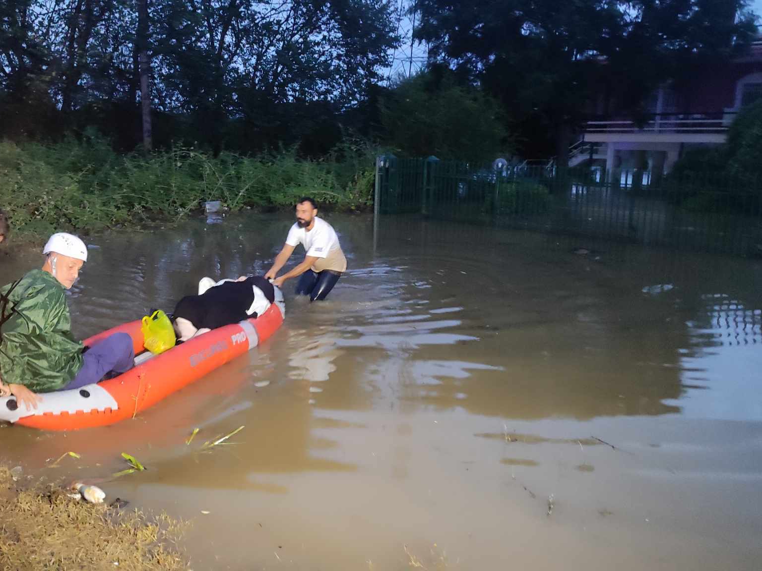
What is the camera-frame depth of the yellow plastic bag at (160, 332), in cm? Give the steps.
Edges: (157, 309), (157, 354)
Physical size parallel to the image plane ≈ 34.1 cm
Size in the image = 354 − 309 = 45 px
Focal length ≈ 780 px
Depth = focal length × physical size ÷ size in the image = 780 × 34.1 ÷ 45 = 591.1 cm
